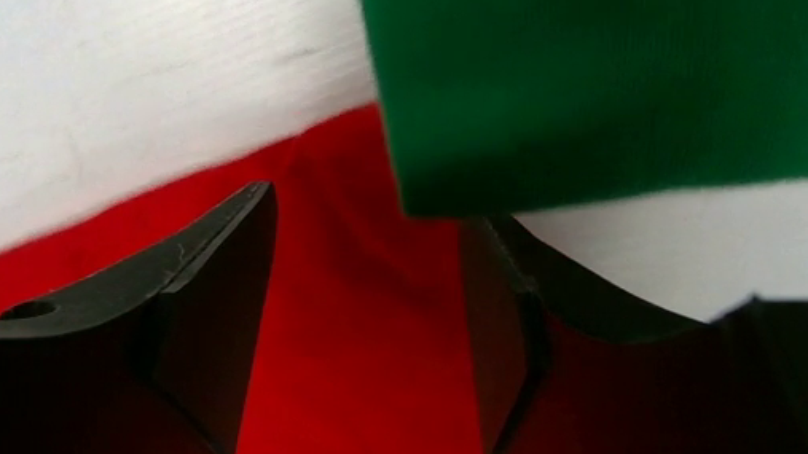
The horizontal offset in the image from the tool tip to the red cloth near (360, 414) is 0.3 centimeters left.
